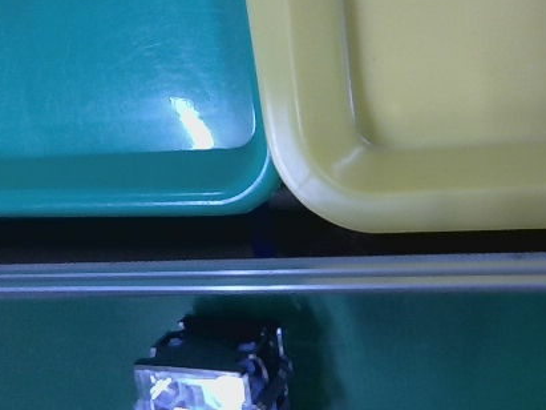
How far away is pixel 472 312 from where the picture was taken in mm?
162

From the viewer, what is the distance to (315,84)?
0.211m

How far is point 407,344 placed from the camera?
17.0 cm

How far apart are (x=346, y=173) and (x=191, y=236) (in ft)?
0.281

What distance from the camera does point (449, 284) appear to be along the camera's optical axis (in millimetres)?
164

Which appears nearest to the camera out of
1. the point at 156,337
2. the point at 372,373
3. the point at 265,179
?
the point at 372,373

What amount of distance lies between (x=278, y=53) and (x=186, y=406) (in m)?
0.115

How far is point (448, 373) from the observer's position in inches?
6.62

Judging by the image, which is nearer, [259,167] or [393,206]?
[393,206]

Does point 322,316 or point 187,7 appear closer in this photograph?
point 322,316

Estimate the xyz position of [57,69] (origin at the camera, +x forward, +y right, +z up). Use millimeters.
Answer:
(268, -89, 56)

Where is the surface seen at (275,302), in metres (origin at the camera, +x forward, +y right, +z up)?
(0.182, 0.001, -0.029)

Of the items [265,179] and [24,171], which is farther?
[24,171]

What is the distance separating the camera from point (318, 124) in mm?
212

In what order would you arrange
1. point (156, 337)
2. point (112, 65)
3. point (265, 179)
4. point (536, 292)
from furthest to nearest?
point (112, 65) → point (265, 179) → point (156, 337) → point (536, 292)

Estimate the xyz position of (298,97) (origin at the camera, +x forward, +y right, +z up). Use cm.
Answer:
(20.7, 0.8, 3.5)

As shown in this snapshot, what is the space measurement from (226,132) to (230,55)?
0.097 feet

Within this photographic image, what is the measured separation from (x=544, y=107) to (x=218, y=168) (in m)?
0.121

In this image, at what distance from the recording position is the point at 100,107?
0.266 metres

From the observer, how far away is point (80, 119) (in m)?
0.271

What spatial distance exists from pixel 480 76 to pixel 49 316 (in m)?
0.167

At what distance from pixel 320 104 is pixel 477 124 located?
5.6 cm

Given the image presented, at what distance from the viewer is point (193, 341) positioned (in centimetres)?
19.1
